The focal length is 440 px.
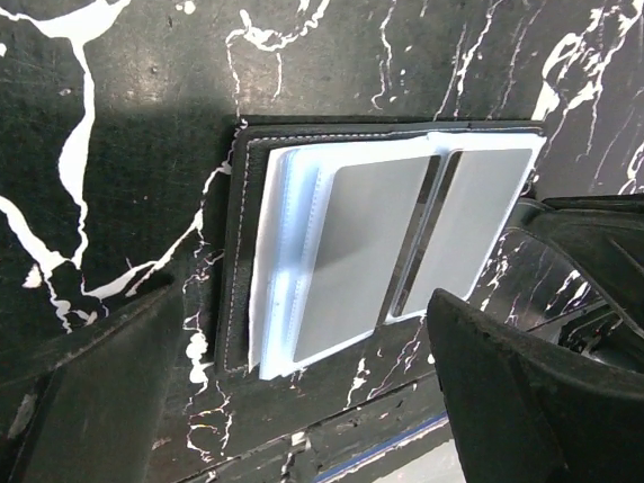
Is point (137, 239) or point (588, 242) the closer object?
point (137, 239)

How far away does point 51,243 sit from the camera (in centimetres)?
11.6

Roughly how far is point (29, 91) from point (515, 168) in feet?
0.604

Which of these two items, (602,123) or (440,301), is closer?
(440,301)

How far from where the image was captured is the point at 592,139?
0.808ft

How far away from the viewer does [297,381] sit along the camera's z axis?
220mm

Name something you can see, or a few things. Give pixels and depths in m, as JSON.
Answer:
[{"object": "cards", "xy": [367, 252], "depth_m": 0.170}]

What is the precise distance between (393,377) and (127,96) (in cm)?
22.9

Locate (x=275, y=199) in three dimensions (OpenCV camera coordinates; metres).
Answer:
(-0.015, -0.013, 0.142)

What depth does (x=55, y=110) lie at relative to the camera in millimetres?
100

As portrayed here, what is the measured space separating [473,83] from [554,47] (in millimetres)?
47

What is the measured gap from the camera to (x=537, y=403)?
7.8 centimetres

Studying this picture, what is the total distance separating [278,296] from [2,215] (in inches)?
3.41

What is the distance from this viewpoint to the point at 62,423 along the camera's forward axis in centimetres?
7.6

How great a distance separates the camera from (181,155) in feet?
0.404

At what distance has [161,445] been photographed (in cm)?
19.0

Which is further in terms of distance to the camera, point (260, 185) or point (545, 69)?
point (545, 69)

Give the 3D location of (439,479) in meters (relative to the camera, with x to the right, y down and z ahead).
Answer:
(0.129, 0.260, 0.485)
